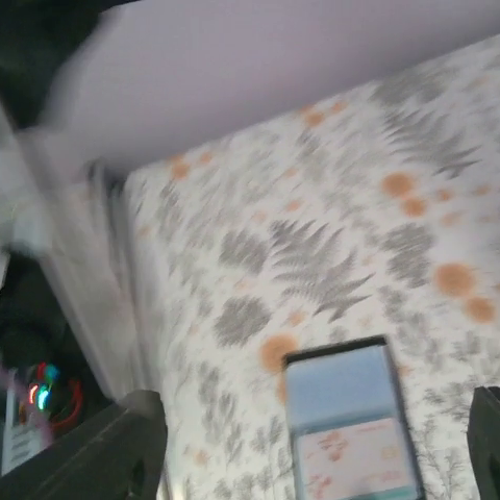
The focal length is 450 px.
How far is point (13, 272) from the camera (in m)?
0.363
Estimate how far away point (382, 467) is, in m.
0.368
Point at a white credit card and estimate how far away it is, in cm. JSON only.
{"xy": [354, 458], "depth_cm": 37.4}
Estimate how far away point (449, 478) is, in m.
0.365
